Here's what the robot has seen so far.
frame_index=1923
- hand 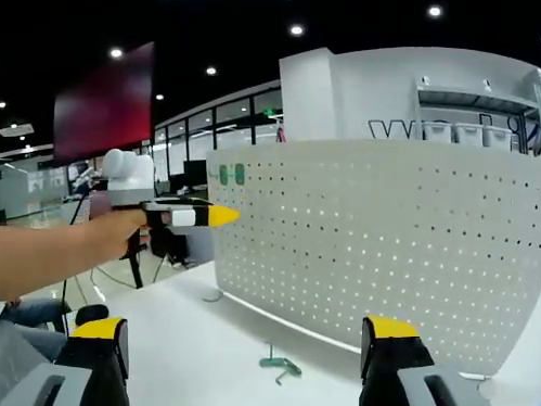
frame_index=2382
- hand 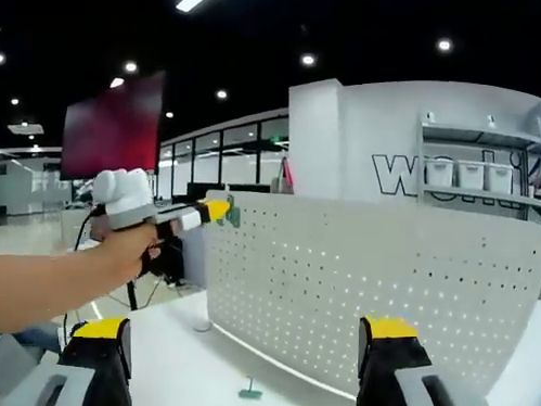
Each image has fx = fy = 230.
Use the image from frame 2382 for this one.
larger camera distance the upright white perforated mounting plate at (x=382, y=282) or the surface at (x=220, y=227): The surface at (x=220, y=227)
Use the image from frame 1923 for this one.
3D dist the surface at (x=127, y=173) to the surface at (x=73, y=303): 242.3cm
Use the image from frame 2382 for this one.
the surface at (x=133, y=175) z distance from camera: 24.8cm
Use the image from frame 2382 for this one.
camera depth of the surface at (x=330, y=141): 258.5cm
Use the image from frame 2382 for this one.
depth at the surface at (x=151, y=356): 38.2cm
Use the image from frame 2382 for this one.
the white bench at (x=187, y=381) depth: 33.4cm
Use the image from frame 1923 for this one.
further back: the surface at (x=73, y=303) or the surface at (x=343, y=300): The surface at (x=73, y=303)
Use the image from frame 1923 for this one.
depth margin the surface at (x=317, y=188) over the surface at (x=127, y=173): 11.8cm
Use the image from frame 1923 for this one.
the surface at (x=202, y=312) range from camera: 48.4cm
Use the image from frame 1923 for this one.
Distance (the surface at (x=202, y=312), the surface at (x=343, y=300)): 32.8cm
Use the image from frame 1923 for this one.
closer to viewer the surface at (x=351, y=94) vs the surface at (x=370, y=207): The surface at (x=370, y=207)
